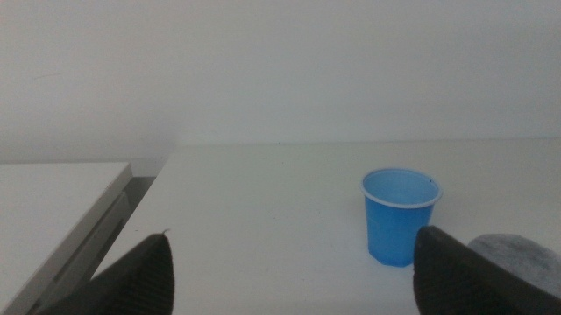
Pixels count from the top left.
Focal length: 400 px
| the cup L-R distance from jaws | Right 12 cm |
